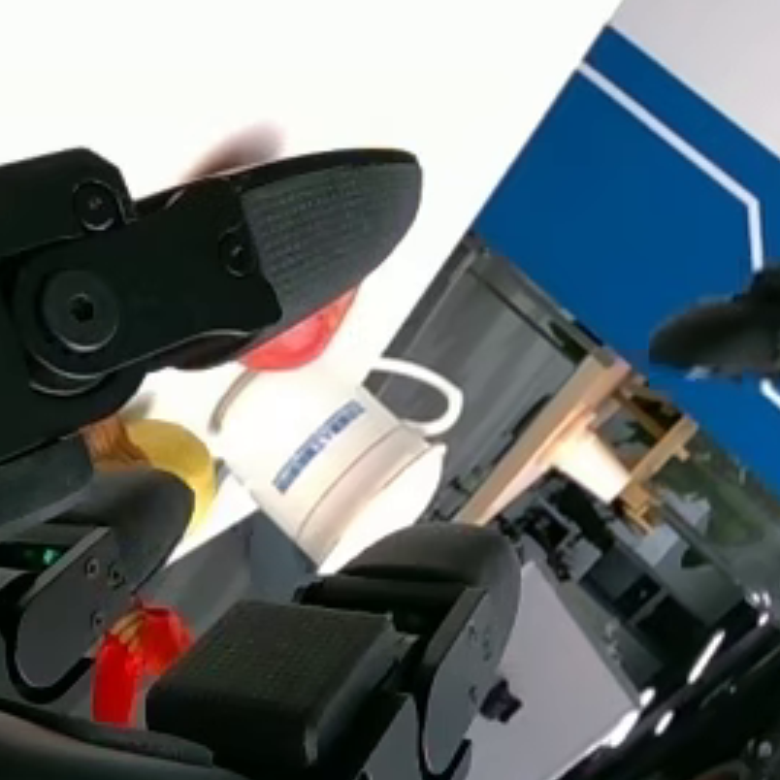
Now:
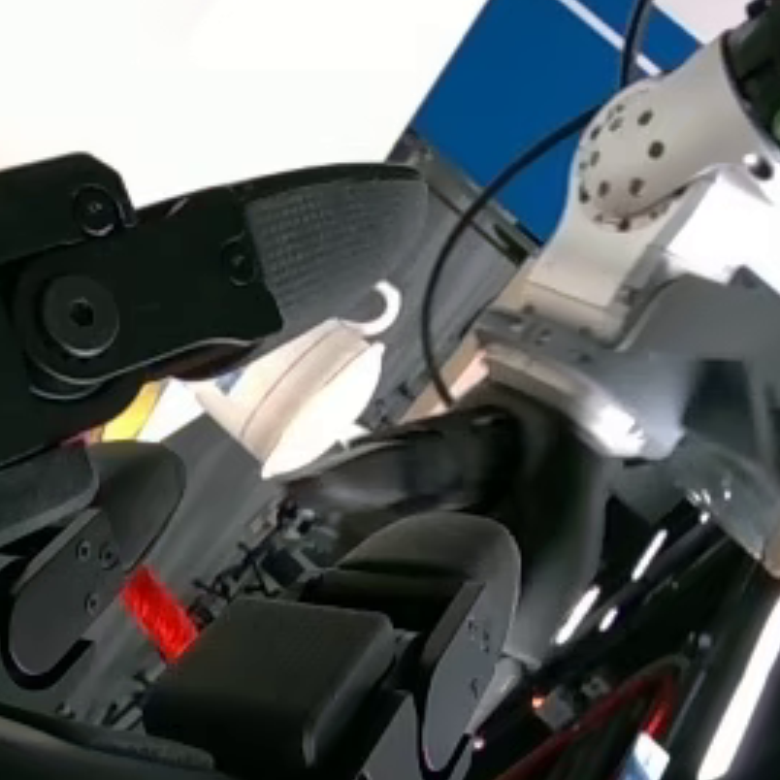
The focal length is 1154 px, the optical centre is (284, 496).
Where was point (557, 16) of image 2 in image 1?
[617, 119]
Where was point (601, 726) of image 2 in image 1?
out of view
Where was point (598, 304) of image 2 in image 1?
moved
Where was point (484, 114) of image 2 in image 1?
[543, 215]
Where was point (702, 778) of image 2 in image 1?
out of view
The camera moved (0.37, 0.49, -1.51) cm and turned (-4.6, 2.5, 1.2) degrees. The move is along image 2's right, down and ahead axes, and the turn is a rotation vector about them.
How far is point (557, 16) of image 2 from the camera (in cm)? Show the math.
Same point in image 1: (617, 119)
Lens distortion: small
Corrected for the turn = (617, 119) rotated by (4.6, -2.5, -1.2) degrees = (563, 12)
Disparity in x = 563 − 557 = 6 px, too small to triangulate
Estimated depth ≈ 118.2 cm
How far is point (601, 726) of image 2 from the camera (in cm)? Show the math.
Same point in image 1: out of view, so can't triangulate
Estimated depth ≈ 466.6 cm
